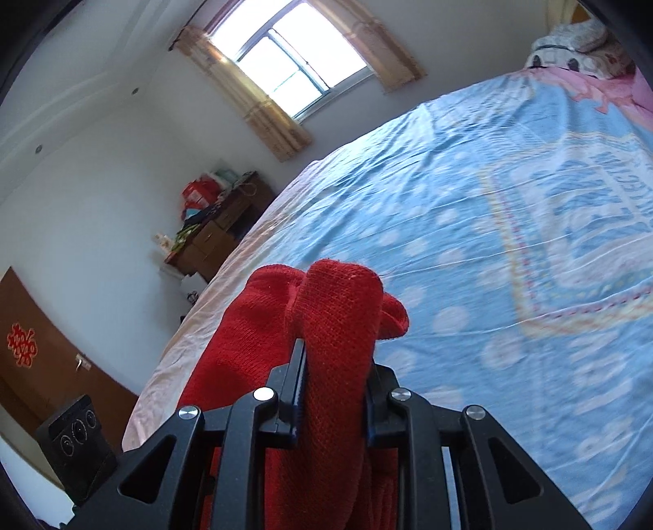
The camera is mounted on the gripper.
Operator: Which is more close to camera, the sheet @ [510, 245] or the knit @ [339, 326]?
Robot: the knit
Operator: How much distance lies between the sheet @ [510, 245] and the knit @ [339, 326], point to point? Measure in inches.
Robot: 7.9 in
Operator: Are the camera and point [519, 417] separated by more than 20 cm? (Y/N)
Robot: N
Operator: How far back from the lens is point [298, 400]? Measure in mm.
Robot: 77 mm
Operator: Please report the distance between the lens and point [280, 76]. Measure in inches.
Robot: 62.8 in
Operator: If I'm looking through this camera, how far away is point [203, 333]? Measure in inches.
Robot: 21.5 in
